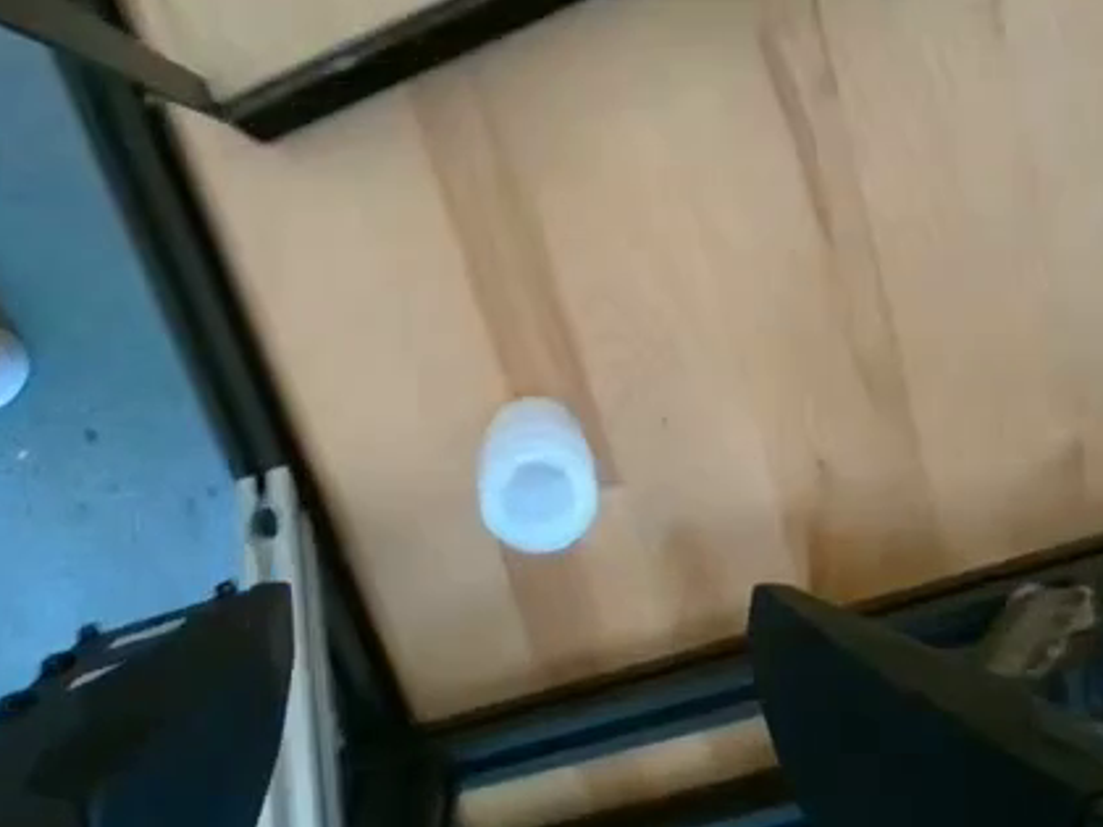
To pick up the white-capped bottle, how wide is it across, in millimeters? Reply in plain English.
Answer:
Something like 32 mm.
